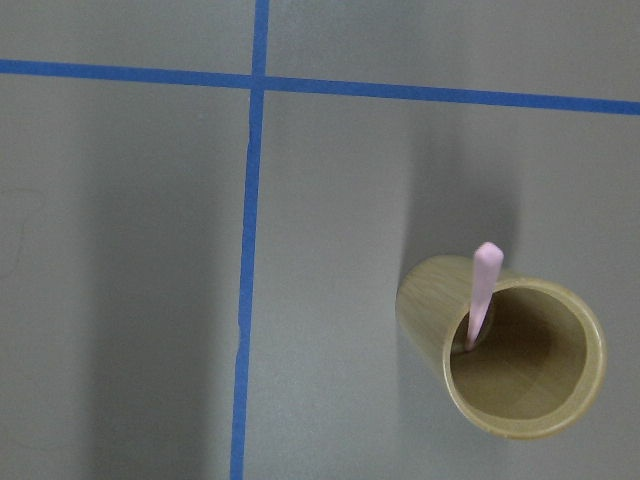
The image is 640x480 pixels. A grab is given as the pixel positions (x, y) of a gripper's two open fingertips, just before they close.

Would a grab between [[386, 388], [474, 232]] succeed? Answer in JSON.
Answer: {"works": false, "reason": "off_balance"}

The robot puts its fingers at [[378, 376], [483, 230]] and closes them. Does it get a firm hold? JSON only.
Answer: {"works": false, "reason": "off_balance"}

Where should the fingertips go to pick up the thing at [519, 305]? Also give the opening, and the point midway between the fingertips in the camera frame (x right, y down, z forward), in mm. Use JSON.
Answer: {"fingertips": [[454, 407], [537, 270]], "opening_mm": 90, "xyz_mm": [98, 57, 260]}

